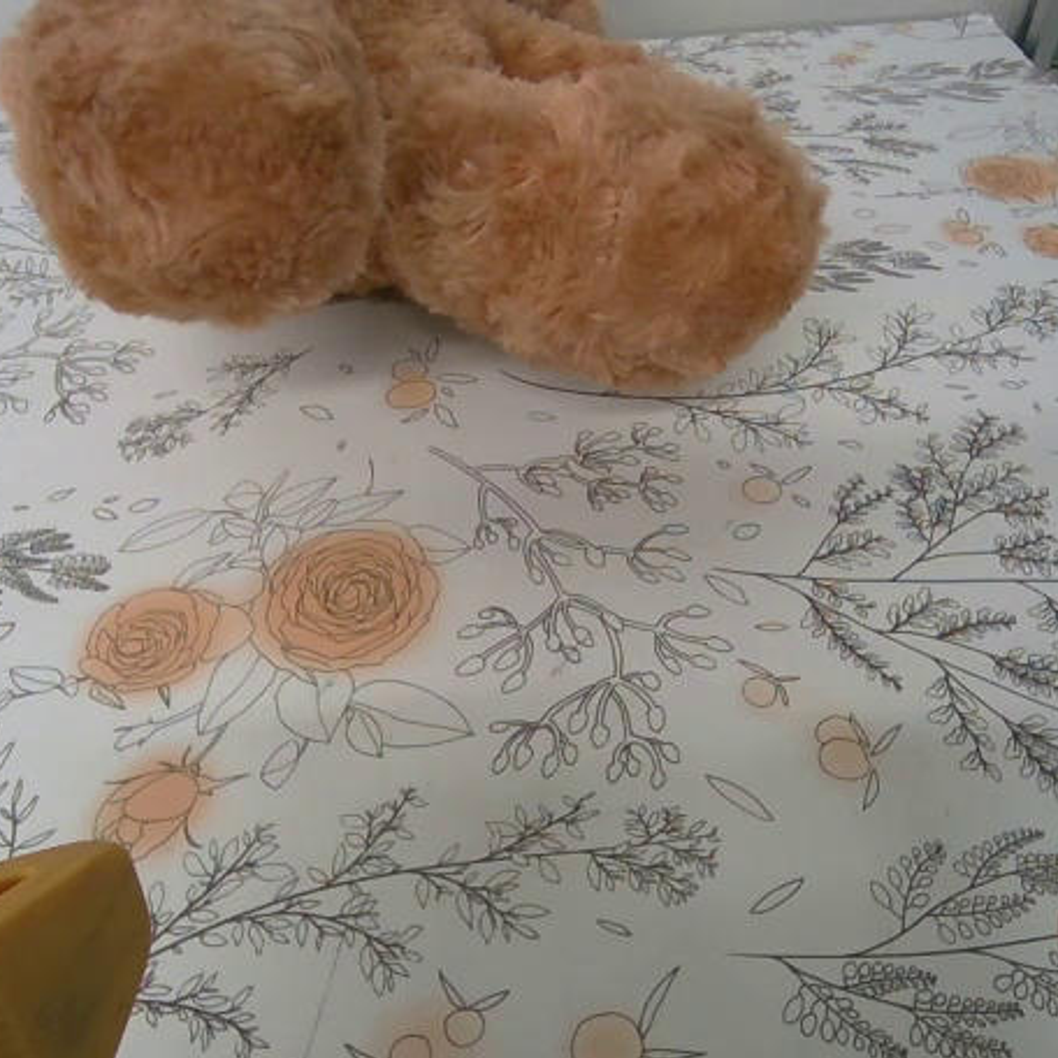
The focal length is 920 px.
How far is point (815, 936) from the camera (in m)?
0.151
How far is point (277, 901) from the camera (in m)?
0.156
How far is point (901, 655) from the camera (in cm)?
18.6
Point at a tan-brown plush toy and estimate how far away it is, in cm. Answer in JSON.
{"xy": [237, 161], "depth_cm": 14.0}
